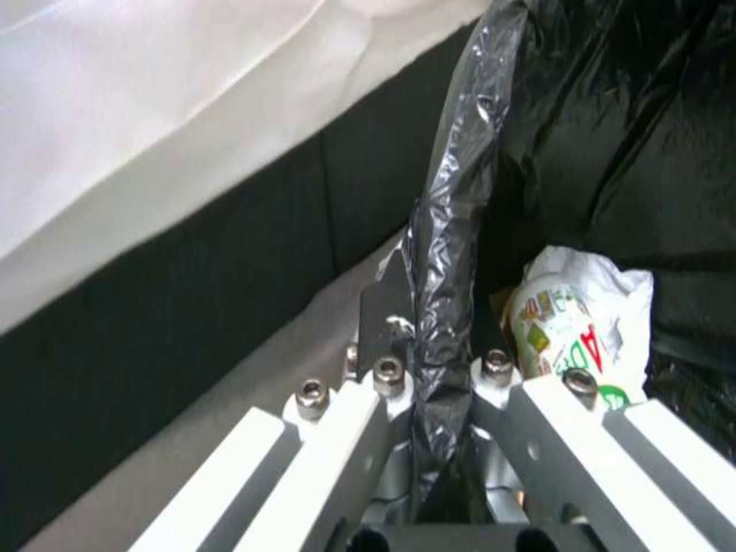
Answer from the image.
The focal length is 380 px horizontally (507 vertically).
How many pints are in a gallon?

There are 8 pints in a gallon.

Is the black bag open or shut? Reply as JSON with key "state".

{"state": "open"}

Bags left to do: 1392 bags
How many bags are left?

1392 bags

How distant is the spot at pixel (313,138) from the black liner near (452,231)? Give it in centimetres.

11.1 centimeters

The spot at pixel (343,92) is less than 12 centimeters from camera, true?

no

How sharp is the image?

Slightly soft and low-resolution

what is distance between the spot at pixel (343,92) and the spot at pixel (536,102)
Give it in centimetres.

9.3 centimeters

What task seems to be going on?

The gripper seems to be handling the edge of a black plastic bag that has some rubbish in it.

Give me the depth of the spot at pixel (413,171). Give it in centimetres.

25.2 centimeters

